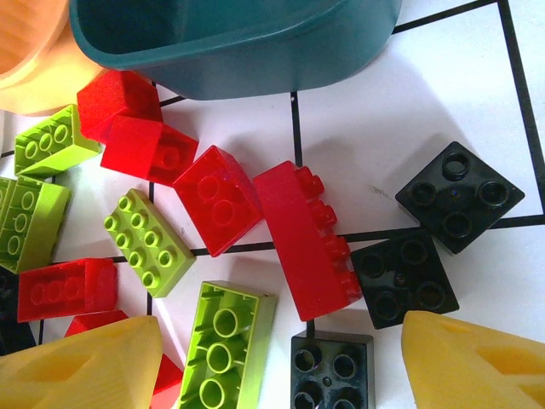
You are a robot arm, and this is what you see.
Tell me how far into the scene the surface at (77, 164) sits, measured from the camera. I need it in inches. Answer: 9.6 inches.
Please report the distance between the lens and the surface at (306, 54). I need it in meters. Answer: 0.134 meters.
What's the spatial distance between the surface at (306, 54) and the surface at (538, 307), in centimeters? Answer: 13.1 centimeters.
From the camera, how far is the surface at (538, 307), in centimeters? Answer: 12.5 centimeters.
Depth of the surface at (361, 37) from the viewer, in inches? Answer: 5.3 inches.
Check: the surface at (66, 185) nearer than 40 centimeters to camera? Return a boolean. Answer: True
